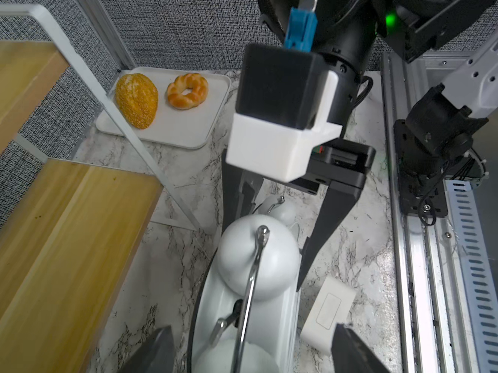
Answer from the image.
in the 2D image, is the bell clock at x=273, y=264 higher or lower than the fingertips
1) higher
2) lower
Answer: 1
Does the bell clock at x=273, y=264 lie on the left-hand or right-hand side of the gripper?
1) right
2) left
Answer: 1
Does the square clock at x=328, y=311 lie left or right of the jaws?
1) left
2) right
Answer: 2
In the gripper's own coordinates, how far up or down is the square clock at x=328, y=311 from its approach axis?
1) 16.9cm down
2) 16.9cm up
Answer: 1
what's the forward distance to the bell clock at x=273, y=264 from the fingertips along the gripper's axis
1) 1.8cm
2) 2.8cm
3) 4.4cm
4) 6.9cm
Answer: 3
